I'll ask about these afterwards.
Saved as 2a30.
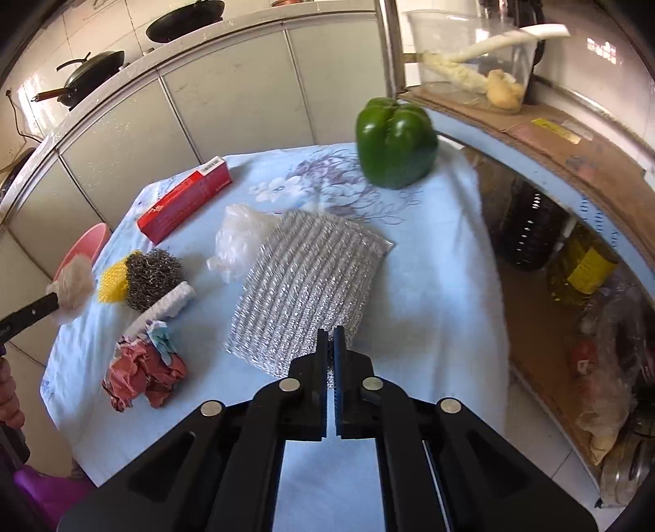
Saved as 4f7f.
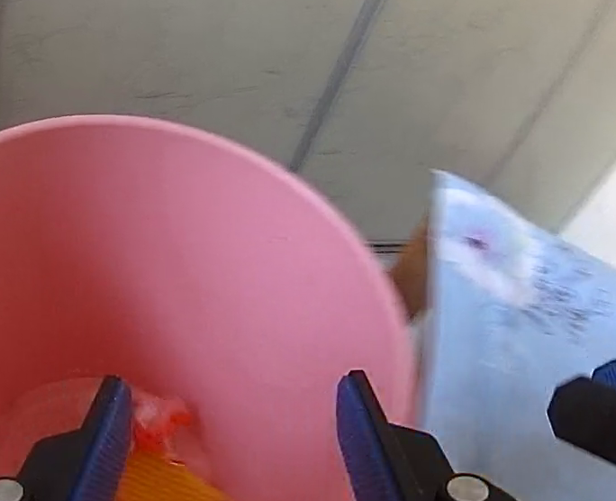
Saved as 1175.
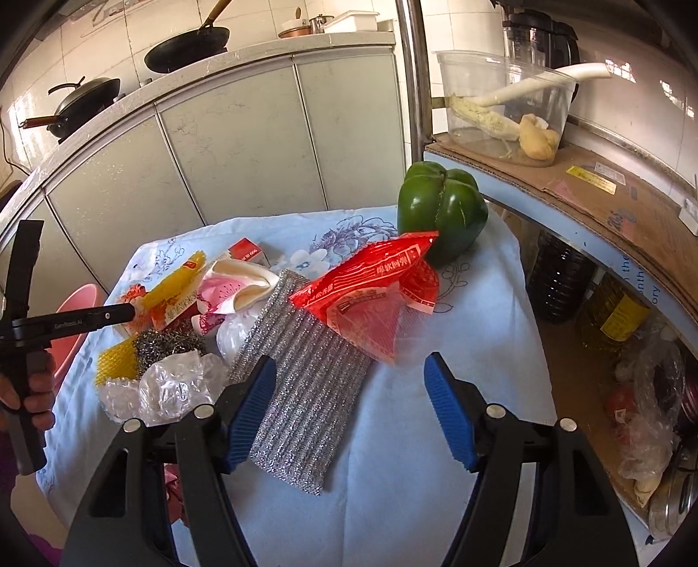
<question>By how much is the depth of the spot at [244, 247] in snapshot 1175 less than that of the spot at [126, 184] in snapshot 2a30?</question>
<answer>28.7 centimetres</answer>
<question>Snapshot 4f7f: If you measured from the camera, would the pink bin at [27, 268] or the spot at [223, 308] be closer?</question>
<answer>the pink bin at [27, 268]</answer>
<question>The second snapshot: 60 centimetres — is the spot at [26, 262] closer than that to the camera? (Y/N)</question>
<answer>Y</answer>
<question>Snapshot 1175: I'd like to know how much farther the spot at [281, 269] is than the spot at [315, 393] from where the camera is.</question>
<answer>11.8 centimetres</answer>
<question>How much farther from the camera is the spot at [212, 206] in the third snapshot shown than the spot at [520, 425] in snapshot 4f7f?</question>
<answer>42.8 centimetres</answer>
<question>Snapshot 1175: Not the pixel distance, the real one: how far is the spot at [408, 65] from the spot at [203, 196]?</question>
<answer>60.0 centimetres</answer>
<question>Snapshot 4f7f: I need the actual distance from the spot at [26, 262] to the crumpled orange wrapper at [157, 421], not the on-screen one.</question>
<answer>13.9 centimetres</answer>
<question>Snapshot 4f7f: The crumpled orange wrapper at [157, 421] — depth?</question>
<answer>34.2 centimetres</answer>
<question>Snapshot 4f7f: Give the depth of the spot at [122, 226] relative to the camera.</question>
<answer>29.2 centimetres</answer>
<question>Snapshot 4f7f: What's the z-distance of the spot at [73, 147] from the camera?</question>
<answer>24.7 centimetres</answer>
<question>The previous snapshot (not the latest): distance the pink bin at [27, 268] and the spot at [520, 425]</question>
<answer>26.3 centimetres</answer>
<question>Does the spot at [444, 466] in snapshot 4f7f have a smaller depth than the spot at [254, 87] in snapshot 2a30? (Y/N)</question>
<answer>Y</answer>
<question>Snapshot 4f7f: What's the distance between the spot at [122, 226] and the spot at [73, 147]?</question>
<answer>5.9 centimetres</answer>
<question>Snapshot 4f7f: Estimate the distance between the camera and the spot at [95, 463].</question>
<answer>8.6 centimetres</answer>
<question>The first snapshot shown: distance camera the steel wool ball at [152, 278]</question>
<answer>18.8 centimetres</answer>
